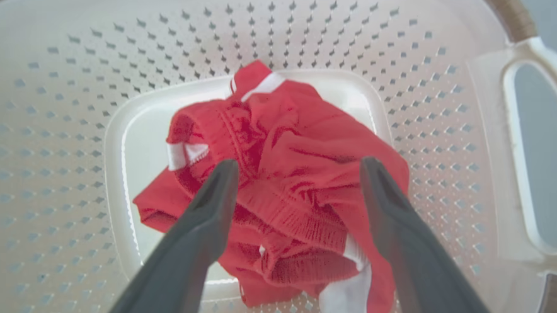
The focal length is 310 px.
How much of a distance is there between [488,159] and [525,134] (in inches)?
5.17

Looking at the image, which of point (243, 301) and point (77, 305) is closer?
point (77, 305)

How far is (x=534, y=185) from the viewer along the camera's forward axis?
287mm

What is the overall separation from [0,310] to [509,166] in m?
0.289

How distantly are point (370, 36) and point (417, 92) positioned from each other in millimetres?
69

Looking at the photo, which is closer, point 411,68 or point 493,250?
point 493,250

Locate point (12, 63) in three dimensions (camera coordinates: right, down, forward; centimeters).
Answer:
(-13.2, -4.6, 16.1)

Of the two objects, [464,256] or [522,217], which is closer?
[522,217]

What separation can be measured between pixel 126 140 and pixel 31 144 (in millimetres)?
82

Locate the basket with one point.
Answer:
(309, 26)

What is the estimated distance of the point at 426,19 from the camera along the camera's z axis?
0.627 ft

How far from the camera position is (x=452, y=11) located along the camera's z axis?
178 millimetres

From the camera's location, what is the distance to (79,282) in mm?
204

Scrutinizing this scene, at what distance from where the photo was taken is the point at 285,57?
257 mm

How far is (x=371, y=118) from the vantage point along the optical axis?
11.34 inches

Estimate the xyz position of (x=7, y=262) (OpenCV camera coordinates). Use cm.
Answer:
(-13.5, 5.3, 16.4)

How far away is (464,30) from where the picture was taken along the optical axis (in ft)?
0.606

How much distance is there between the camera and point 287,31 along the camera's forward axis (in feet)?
0.725
